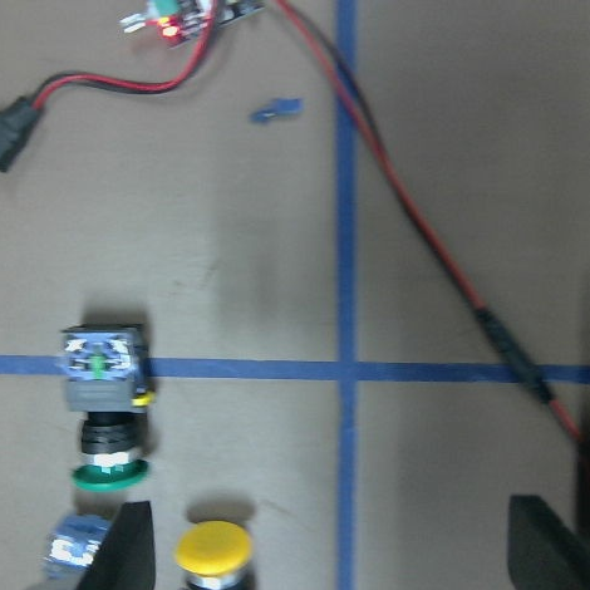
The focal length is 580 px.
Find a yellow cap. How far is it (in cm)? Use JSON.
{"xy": [217, 546], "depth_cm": 29.4}
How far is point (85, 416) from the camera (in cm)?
30.5
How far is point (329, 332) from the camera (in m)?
0.302
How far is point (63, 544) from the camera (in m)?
0.285
